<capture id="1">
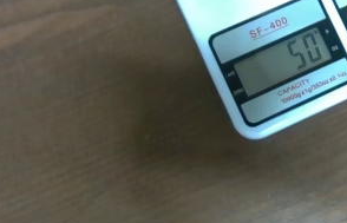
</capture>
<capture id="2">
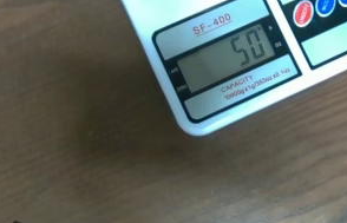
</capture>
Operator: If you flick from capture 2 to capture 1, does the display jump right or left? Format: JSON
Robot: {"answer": "right"}
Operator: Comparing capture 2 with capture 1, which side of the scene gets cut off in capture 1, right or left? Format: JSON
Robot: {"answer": "right"}
